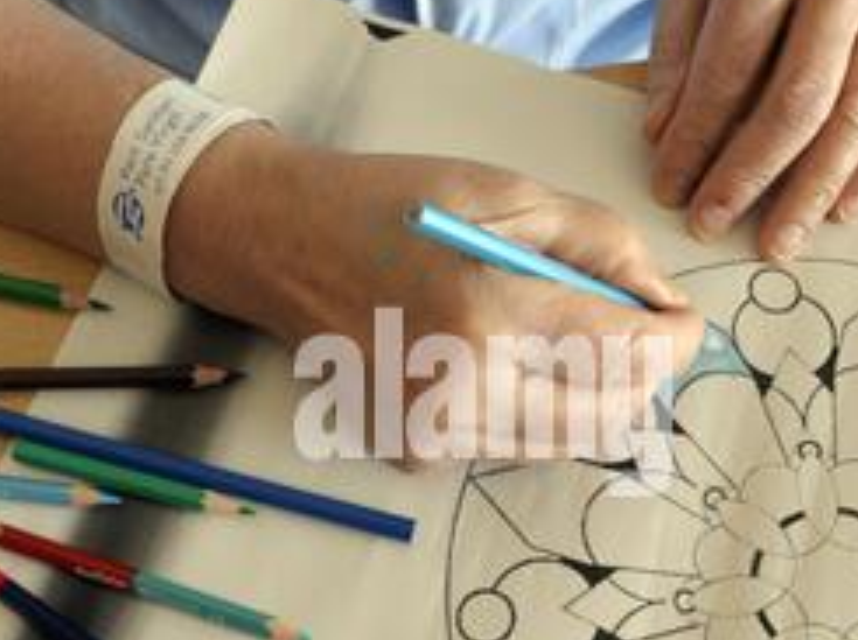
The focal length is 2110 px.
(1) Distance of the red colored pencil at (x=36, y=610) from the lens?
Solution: That's 66.5 centimetres.
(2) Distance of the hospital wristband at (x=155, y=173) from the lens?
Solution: That's 71.4 centimetres.
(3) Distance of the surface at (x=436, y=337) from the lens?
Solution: That's 69.5 centimetres.
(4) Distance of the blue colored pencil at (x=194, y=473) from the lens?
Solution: That's 68.8 centimetres.
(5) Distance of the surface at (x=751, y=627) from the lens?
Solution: That's 67.4 centimetres.
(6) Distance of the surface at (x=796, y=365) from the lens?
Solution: That's 72.2 centimetres.
